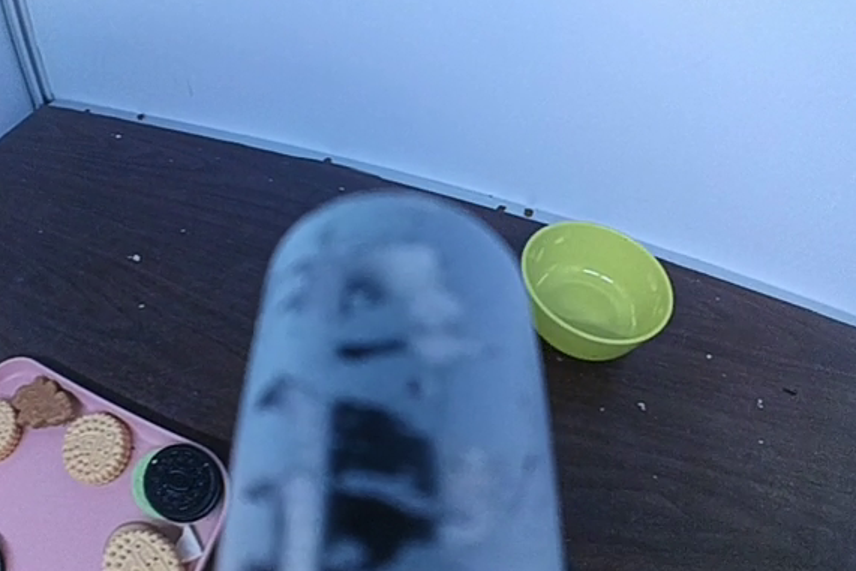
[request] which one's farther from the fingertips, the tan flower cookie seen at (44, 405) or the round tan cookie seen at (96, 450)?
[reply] The tan flower cookie
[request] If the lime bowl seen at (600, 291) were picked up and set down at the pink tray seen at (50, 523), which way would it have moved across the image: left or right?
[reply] Left
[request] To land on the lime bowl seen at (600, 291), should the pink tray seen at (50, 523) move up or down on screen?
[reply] Up
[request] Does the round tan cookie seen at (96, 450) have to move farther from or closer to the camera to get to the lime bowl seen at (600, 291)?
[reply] Farther
